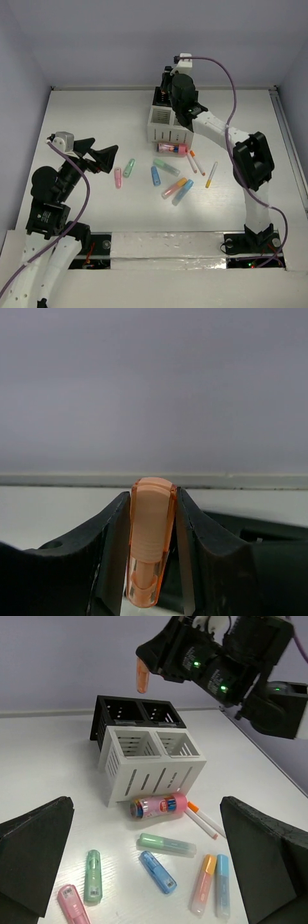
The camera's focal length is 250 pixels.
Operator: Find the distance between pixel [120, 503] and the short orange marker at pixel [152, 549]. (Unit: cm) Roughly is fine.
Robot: 4
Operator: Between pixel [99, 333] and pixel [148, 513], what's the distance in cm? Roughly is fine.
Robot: 27
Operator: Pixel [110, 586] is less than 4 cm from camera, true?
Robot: no
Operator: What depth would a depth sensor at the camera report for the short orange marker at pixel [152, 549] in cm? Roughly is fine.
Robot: 15
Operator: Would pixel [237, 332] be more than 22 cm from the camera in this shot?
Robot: yes
